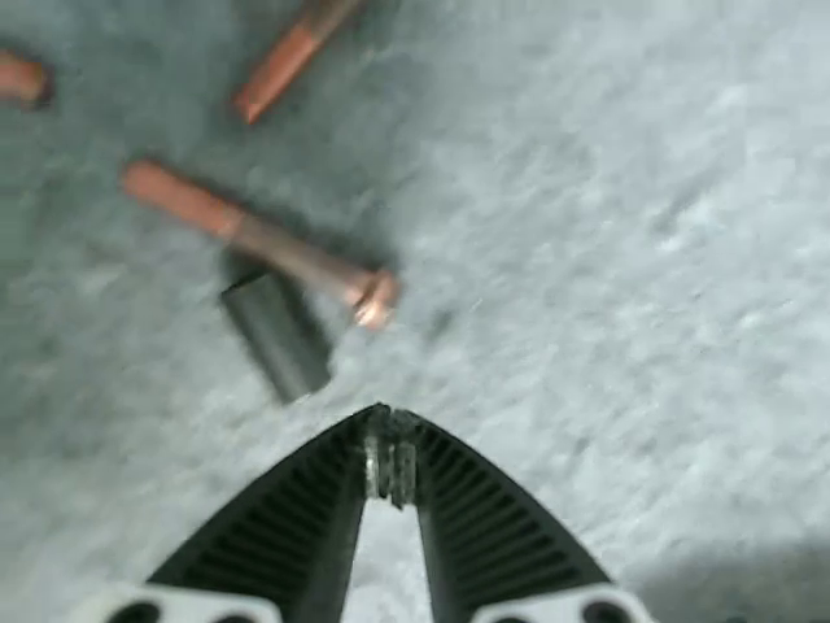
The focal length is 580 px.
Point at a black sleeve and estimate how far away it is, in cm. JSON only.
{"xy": [279, 339], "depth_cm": 15.1}
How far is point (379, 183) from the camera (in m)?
0.160
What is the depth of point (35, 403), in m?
0.159
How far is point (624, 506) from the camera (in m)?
0.192
